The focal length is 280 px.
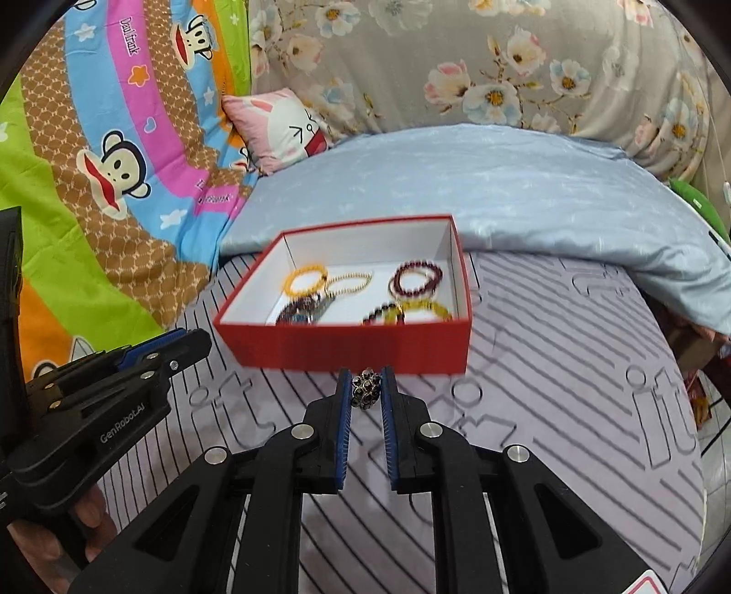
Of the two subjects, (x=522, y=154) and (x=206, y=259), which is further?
(x=522, y=154)

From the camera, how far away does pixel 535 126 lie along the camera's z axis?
77.5 centimetres

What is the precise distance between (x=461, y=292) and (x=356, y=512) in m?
0.205

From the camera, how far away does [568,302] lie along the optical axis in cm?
26.0

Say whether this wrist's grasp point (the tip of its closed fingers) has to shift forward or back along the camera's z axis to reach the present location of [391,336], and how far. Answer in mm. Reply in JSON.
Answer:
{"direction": "forward", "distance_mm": 78}

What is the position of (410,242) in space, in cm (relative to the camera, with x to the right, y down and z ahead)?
(5.6, -8.3, 35.2)

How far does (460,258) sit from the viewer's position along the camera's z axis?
0.821 feet

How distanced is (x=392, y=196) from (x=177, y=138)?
1.900 feet

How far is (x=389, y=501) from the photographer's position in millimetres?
163

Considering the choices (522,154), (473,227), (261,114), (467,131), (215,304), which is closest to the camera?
(473,227)

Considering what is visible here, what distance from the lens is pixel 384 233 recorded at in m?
0.351

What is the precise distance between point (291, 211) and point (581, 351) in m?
0.510

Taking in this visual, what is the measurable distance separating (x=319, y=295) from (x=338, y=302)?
0.083ft

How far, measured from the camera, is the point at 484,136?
0.783 m

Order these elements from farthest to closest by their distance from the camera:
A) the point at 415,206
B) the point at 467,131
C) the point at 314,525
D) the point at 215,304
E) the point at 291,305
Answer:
the point at 467,131, the point at 415,206, the point at 215,304, the point at 291,305, the point at 314,525

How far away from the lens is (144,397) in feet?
0.274

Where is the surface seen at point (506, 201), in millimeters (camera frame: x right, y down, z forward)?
(227, -172, 399)

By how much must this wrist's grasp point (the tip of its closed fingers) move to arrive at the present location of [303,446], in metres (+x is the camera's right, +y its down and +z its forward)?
(-0.019, 0.001, -0.060)

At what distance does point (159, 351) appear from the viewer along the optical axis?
4.71 inches

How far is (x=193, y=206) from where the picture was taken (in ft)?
1.688

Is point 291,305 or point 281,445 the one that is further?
point 291,305

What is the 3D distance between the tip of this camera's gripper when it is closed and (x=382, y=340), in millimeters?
85

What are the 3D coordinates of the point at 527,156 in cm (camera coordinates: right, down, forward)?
(45.6, -42.9, 62.6)

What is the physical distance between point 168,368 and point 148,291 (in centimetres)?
40.8

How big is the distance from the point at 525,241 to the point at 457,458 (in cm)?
34.6

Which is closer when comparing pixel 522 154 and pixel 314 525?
pixel 314 525

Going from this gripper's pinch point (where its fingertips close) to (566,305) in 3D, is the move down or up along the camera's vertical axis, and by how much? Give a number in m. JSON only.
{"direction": "up", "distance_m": 0.038}
